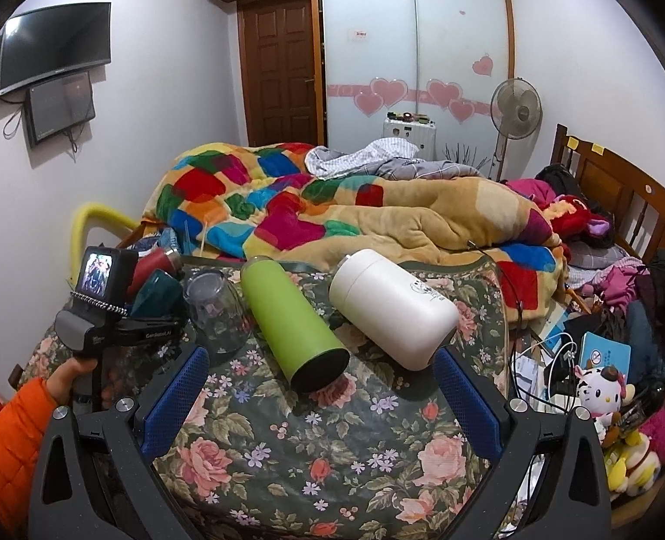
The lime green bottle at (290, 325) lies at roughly 25 cm from the camera.
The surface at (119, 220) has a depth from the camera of 110 cm.
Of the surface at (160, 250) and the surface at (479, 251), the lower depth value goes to the surface at (160, 250).
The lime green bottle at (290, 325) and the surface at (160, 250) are 27 cm apart.
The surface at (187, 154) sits 86 cm from the camera.
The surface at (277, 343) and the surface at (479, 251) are 52 cm apart.
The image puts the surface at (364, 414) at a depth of 23 cm.
